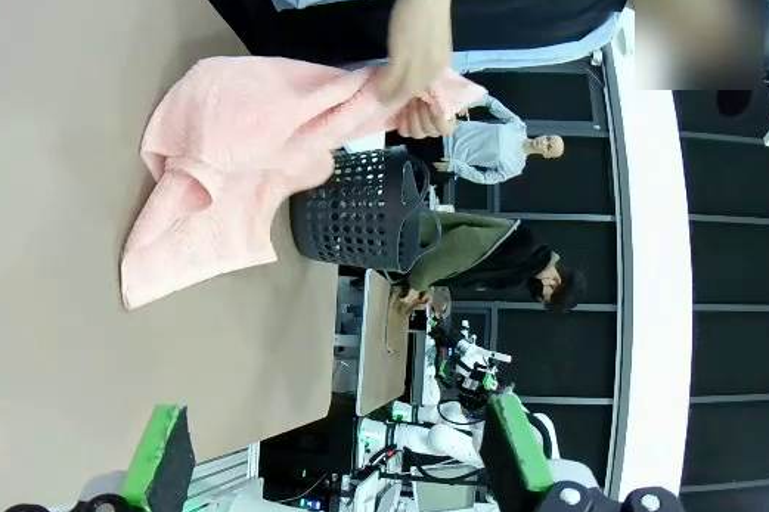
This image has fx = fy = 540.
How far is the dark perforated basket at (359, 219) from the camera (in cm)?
95.0
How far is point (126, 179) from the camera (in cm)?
50.1
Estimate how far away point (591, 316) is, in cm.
458.8
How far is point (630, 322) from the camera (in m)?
4.272
